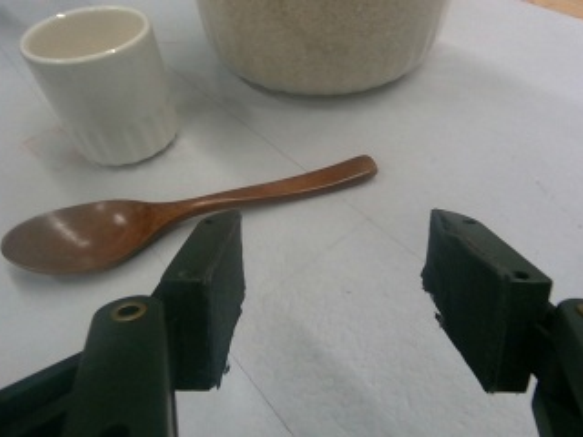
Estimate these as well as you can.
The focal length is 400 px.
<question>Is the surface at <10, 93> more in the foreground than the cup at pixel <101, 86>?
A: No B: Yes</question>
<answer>A</answer>
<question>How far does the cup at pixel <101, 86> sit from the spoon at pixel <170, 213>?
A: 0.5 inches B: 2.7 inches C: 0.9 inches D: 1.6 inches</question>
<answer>B</answer>
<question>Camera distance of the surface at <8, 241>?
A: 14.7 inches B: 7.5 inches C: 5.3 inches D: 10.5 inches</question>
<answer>B</answer>
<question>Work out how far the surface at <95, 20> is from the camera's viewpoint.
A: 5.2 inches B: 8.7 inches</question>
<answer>B</answer>
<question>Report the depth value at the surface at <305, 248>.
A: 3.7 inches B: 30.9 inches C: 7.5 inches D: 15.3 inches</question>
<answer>C</answer>
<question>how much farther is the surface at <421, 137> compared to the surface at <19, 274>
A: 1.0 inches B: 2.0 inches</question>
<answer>B</answer>
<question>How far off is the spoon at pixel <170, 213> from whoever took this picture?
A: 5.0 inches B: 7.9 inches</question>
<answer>B</answer>
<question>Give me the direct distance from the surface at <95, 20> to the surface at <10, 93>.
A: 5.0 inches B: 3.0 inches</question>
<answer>A</answer>
